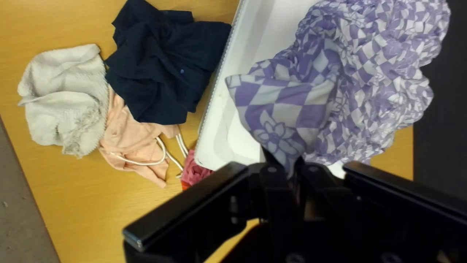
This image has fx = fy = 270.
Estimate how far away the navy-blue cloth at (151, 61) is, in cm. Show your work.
Real size ≈ 17.7 cm
Endpoints: (116, 50), (208, 81)
Apparent size = √((208 - 116)² + (81 - 50)²) = 97 px
Distance = focal length · real size / apparent size = 270 · 17.7 / 97 = 49.3 cm
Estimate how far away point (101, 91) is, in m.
0.539
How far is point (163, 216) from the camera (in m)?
0.091
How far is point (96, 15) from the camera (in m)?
0.541
